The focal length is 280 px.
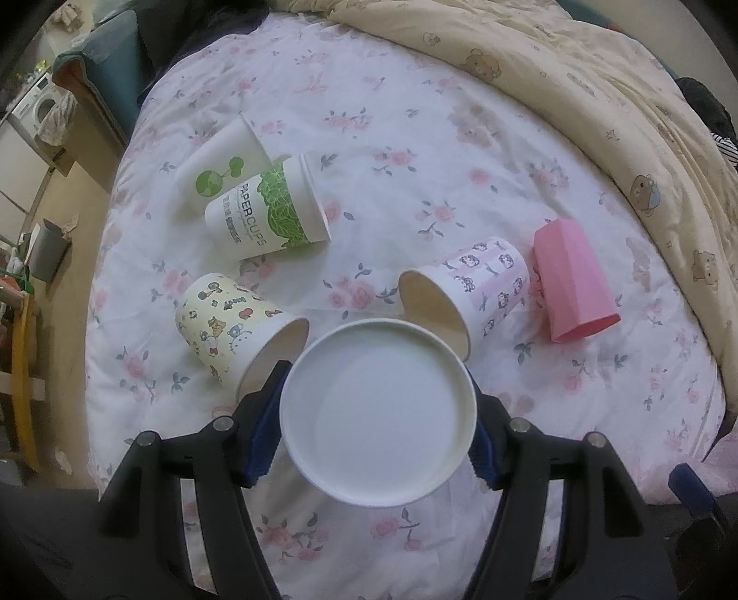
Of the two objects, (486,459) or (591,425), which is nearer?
(486,459)

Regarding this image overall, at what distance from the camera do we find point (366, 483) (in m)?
0.070

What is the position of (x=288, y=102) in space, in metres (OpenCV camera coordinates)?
(-0.104, -0.244, 0.286)

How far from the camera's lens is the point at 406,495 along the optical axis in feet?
0.222

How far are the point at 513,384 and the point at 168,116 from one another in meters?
0.512

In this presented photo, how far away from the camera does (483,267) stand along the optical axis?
0.160 meters

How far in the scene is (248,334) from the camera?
0.138 m

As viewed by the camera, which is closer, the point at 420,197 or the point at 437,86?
the point at 420,197

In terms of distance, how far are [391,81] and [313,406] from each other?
407 millimetres

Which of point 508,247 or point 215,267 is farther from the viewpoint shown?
point 215,267

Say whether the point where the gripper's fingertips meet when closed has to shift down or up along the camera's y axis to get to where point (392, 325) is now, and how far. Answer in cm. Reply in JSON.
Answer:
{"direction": "up", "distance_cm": 2.6}

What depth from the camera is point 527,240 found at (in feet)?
0.790

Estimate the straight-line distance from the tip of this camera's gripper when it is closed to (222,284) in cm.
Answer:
10.7

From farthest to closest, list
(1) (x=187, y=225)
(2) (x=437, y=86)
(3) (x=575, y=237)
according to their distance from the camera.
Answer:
(2) (x=437, y=86)
(1) (x=187, y=225)
(3) (x=575, y=237)

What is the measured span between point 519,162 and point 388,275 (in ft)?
0.700

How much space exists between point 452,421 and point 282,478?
0.506ft

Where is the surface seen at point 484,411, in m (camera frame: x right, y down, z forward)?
(0.037, 0.037, 0.081)

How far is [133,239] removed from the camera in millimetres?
205

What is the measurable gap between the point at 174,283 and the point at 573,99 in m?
0.503

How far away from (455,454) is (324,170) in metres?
0.257

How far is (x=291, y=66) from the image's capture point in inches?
12.14

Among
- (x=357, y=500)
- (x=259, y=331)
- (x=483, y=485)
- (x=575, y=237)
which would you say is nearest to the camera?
(x=357, y=500)

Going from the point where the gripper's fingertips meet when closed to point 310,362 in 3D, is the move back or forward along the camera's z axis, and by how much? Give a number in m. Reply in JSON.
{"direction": "back", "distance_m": 0.050}

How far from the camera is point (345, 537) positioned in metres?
0.151

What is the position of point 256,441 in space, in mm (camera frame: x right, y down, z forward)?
(-34, 43, 71)

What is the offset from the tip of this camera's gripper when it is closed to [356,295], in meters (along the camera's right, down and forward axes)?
(-0.010, -0.036, 0.084)

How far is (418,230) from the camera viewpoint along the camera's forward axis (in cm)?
23.6
